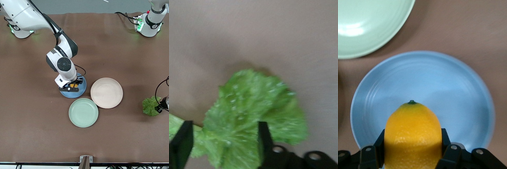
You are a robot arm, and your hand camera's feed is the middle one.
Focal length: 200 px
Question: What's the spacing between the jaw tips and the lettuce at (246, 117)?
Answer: 0.054 meters.

